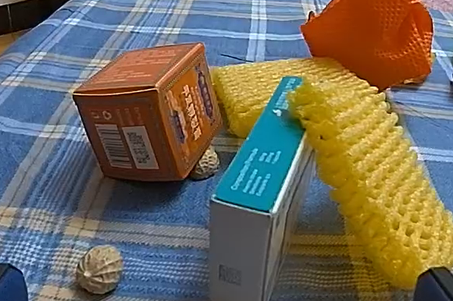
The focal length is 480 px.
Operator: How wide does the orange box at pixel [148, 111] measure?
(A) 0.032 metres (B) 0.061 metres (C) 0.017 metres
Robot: (B) 0.061 metres
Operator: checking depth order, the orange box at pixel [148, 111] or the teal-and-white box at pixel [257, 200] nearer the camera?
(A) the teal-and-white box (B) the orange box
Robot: (A) the teal-and-white box
